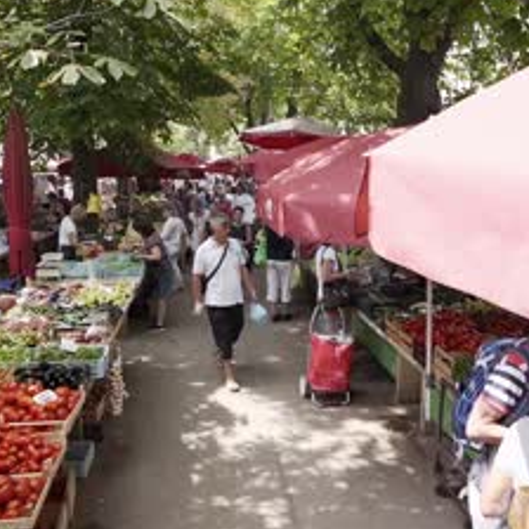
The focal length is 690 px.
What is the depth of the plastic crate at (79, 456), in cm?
597.7
